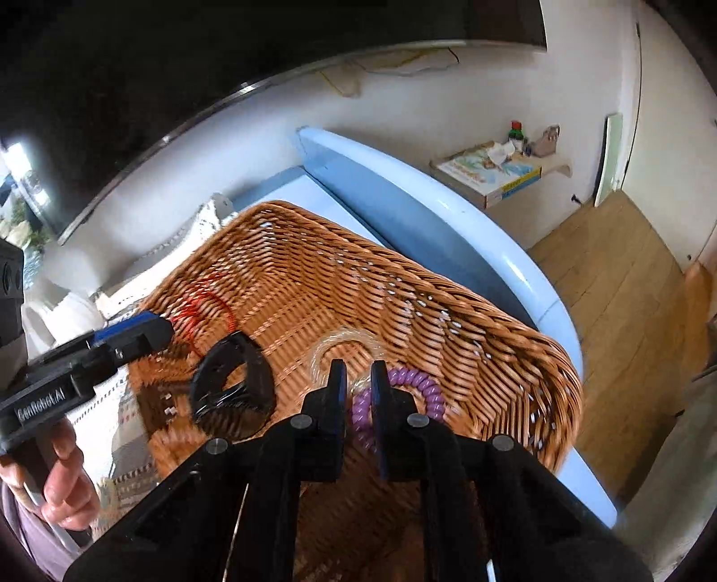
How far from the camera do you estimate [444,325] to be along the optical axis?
0.469 feet

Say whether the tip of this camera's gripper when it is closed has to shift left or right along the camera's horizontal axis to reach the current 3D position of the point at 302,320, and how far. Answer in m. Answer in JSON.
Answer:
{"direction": "left", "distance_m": 0.044}

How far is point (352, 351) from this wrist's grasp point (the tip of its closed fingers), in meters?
0.05

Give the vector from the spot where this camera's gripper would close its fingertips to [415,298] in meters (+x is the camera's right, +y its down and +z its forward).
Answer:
(0.031, -0.036, 0.023)

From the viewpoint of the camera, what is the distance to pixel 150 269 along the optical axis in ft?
1.11

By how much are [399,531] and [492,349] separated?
4.45 inches

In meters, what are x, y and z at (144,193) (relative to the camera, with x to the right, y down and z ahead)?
(-0.331, -0.163, 0.308)

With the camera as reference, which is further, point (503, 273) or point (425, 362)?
point (425, 362)

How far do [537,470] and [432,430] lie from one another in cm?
3.4

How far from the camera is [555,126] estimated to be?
49.8 centimetres

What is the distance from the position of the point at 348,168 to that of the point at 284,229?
8.3 centimetres

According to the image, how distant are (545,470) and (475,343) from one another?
0.09 m

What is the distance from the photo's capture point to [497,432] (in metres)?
0.12

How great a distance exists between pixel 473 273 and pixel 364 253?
0.07 metres

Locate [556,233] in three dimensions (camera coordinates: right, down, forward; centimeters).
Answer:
(101.5, -33.3, 111.0)

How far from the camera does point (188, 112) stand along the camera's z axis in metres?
0.21

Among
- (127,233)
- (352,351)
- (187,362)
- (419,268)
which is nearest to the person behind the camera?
(419,268)

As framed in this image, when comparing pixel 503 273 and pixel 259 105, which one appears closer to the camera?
pixel 503 273

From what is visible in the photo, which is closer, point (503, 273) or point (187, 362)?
point (503, 273)

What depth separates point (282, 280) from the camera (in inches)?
9.57

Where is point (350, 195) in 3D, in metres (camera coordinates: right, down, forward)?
(-0.008, -0.109, 0.279)

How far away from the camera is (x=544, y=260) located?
3.424 feet

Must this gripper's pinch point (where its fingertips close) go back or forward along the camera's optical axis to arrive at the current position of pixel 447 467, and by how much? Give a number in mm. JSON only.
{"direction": "back", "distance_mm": 74}

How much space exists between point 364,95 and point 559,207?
45.44 inches

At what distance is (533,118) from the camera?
56.3 centimetres

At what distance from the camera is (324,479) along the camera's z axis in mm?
62

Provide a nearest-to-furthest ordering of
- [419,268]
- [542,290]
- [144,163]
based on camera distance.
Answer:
1. [542,290]
2. [419,268]
3. [144,163]
